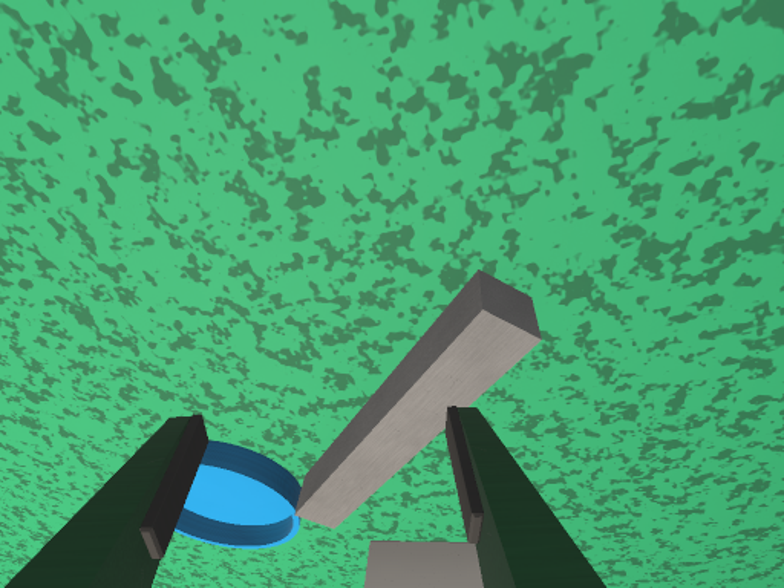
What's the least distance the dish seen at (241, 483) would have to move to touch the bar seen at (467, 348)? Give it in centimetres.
0.6
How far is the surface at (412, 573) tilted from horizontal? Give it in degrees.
90
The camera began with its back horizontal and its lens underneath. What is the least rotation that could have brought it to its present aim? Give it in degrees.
38
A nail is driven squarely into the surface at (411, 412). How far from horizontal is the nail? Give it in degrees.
90
